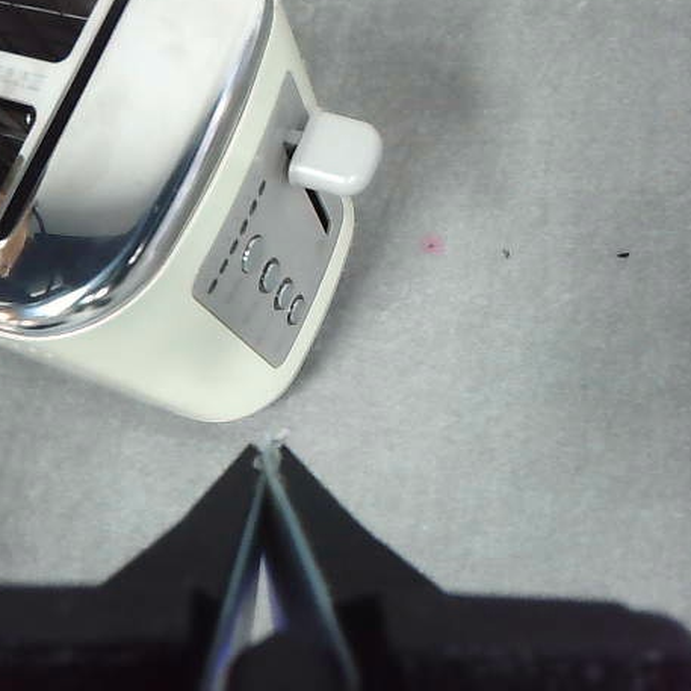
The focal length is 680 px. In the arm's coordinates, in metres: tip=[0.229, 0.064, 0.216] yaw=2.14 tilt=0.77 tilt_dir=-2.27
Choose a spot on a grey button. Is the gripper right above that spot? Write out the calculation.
Grey button: at (285, 297)
Going straight down, the gripper lands at: (394, 533)
Gap right in the image ≈ -0.031 m
Gap up in the image ≈ 0.087 m
Image right, in the arm's axes = (cos(yaw), sin(yaw)) = (cos(2.14), sin(2.14)) = (-0.539, 0.842)
Image up, in the arm's axes = (-sin(yaw), cos(yaw)) = (-0.842, -0.539)
Move = gap right * image right + gap up * image up = -0.031 * (-0.539, 0.842) + 0.087 * (-0.842, -0.539) = (-0.057, -0.073) m
New position = tip + move = (0.229, 0.064) + (-0.057, -0.073) = (0.172, -0.009) m
Distance to move = sqrt((-0.057)^2 + (-0.073)^2) = 0.093 m
Lined up (within 0.02 m)? 0.093 >= 0.02, so no
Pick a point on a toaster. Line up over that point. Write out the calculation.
Toaster: at (112, 191)
Going straight down, the gripper lands at: (394, 533)
Gap right in the image ≈ -0.056 m
Gap up in the image ≈ 0.082 m
Image right, in the arm's axes = (cos(yaw), sin(yaw)) = (cos(2.14), sin(2.14)) = (-0.539, 0.842)
Image up, in the arm's axes = (-sin(yaw), cos(yaw)) = (-0.842, -0.539)
Move = gap right * image right + gap up * image up = -0.056 * (-0.539, 0.842) + 0.082 * (-0.842, -0.539) = (-0.039, -0.091) m
New position = tip + move = (0.229, 0.064) + (-0.039, -0.091) = (0.190, -0.027) m
Distance to move = sqrt((-0.039)^2 + (-0.091)^2) = 0.099 m
Lined up before the move (within 0.02 m)? 0.099 >= 0.02, so no
